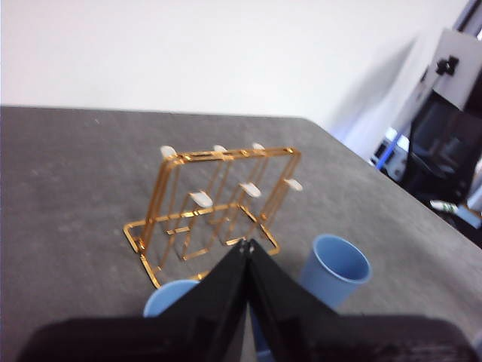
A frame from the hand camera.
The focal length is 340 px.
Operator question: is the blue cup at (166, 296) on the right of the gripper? No
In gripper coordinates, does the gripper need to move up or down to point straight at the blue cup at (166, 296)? Down
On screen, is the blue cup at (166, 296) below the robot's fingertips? Yes
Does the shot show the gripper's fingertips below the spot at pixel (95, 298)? No
